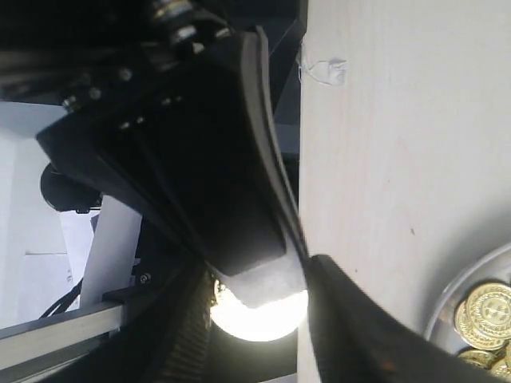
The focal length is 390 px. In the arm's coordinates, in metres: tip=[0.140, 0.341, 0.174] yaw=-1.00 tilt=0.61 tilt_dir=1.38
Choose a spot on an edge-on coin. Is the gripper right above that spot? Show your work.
Edge-on coin: pixel (480, 358)
Going straight down, the gripper lands at: (259, 286)
Offset right in the image: about 0.070 m
Offset up in the image: about -0.072 m
Image right, in the arm's axes = (cos(yaw), sin(yaw)) = (cos(-1.00), sin(-1.00)) = (0.540, -0.841)
Image up, in the arm's axes = (-sin(yaw), cos(yaw)) = (0.841, 0.540)
Move = offset right * image right + offset up * image up = 0.070 * (0.540, -0.841) + (-0.072) * (0.841, 0.540) = (-0.023, -0.098) m
New position = tip + move = (0.140, 0.341) + (-0.023, -0.098) = (0.117, 0.243) m
Length of the move = sqrt((-0.023)^2 + (-0.098)^2) = 0.101 m
Lined up (within 0.02 m)? 0.101 >= 0.02, so no
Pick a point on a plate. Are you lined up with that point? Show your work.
Plate: pixel (492, 267)
Going straight down, the gripper lands at: (259, 286)
Offset right in the image: about 0.077 m
Offset up in the image: about -0.014 m, after correcting for the viewing angle (in raw pixels, the point is above the landing spot)
Image right, in the arm's axes = (cos(yaw), sin(yaw)) = (cos(-1.00), sin(-1.00)) = (0.540, -0.841)
Image up, in the arm's axes = (-sin(yaw), cos(yaw)) = (0.841, 0.540)
Move = offset right * image right + offset up * image up = 0.077 * (0.540, -0.841) + (-0.014) * (0.841, 0.540) = (0.030, -0.072) m
New position = tip + move = (0.140, 0.341) + (0.030, -0.072) = (0.170, 0.269) m
Length of the move = sqrt(0.030^2 + (-0.072)^2) = 0.078 m
Lined up (within 0.02 m)? 0.078 >= 0.02, so no
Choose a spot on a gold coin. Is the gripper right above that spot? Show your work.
Gold coin: pixel (481, 342)
Going straight down, the gripper lands at: (259, 286)
Offset right in the image: about 0.071 m
Offset up in the image: about -0.061 m
Image right, in the arm's axes = (cos(yaw), sin(yaw)) = (cos(-1.00), sin(-1.00)) = (0.540, -0.841)
Image up, in the arm's axes = (-sin(yaw), cos(yaw)) = (0.841, 0.540)
Move = offset right * image right + offset up * image up = 0.071 * (0.540, -0.841) + (-0.061) * (0.841, 0.540) = (-0.013, -0.093) m
New position = tip + move = (0.140, 0.341) + (-0.013, -0.093) = (0.127, 0.248) m
Length of the move = sqrt((-0.013)^2 + (-0.093)^2) = 0.094 m
Lined up (within 0.02 m)? 0.094 >= 0.02, so no
